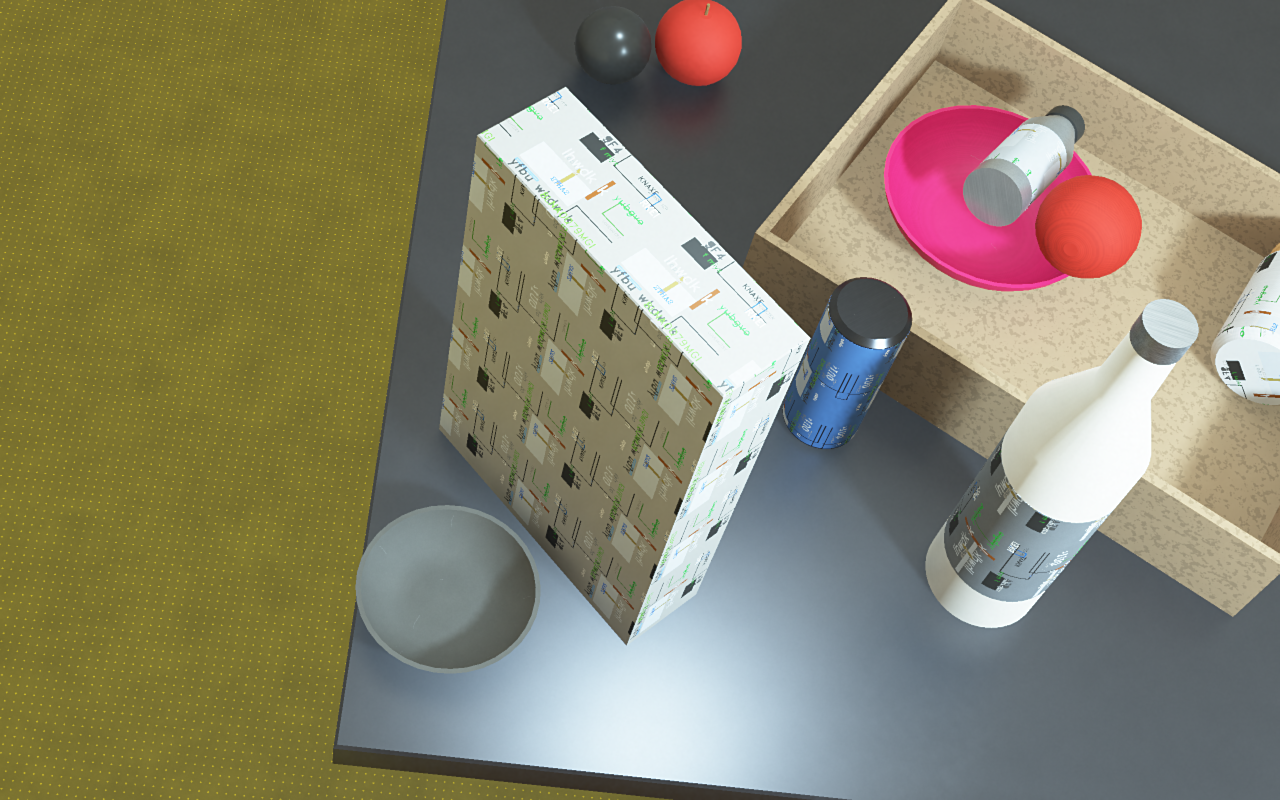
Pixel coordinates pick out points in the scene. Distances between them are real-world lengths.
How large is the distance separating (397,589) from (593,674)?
13.1 centimetres

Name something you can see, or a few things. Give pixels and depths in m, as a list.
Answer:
- can (846, 362): 1.103 m

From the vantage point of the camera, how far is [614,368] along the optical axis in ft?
3.008

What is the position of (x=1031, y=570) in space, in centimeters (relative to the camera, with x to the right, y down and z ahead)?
(23.6, 10.3, 107.4)

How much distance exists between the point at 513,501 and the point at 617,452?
172 mm

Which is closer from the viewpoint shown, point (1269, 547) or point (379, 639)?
point (379, 639)

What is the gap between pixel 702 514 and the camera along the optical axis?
3.228 ft

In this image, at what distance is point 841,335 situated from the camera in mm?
1087

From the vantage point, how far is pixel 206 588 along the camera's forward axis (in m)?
2.070

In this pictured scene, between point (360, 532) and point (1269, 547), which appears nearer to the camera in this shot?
point (1269, 547)

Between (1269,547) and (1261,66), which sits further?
(1261,66)

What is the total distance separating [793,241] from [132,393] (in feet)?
3.841

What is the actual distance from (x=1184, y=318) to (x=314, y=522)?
1.405m

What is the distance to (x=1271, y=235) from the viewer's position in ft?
4.345

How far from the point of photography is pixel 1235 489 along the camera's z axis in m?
1.229

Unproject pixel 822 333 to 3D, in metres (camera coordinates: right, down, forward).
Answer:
(0.114, -0.041, 1.109)

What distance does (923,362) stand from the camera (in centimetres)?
118.0

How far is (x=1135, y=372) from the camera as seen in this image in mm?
929
